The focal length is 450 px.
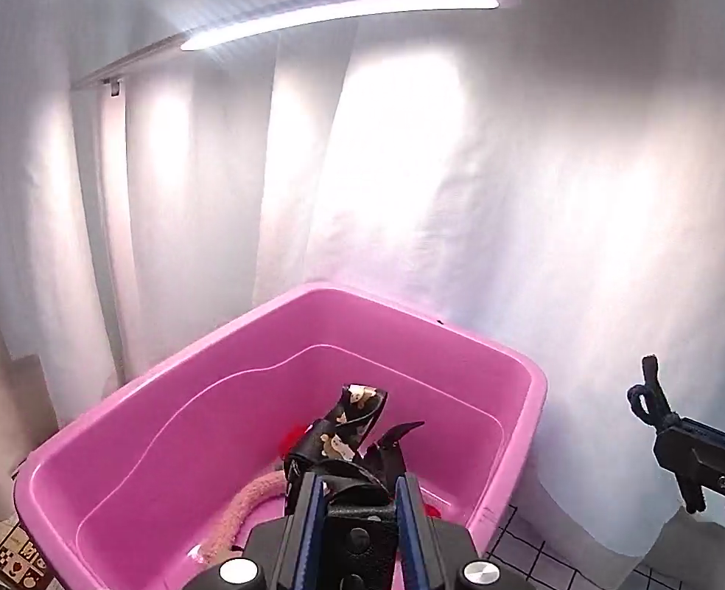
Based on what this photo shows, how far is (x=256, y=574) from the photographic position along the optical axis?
69 mm

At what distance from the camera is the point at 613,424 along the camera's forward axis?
1.042 feet

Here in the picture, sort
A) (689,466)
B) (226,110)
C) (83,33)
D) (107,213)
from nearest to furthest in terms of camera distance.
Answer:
1. (689,466)
2. (83,33)
3. (107,213)
4. (226,110)

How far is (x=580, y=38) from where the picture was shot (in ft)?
0.96

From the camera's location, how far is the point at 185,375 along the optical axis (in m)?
0.33

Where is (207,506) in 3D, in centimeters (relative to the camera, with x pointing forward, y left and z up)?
(37.8, 15.0, -19.7)

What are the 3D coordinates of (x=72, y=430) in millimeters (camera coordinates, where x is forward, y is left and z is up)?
(245, 194, -82)

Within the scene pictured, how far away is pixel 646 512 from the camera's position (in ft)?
0.98

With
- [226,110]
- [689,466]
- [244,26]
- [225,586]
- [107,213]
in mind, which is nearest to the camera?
[225,586]

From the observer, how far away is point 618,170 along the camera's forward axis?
1.040 feet

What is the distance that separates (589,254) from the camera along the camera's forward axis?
1.168 feet

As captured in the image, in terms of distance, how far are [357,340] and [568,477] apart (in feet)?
0.82

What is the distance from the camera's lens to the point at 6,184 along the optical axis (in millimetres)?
294

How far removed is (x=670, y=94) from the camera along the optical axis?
25.3 centimetres

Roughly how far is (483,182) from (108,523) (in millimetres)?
405

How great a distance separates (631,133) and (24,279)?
52.7 centimetres

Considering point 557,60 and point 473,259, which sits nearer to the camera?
point 557,60

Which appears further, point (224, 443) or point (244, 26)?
point (224, 443)

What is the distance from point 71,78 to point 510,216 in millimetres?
415

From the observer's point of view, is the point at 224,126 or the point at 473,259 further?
the point at 224,126

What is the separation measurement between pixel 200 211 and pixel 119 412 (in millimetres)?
279

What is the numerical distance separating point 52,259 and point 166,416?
0.593 feet

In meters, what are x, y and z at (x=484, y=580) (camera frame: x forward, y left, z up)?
(0.067, -0.023, -0.050)
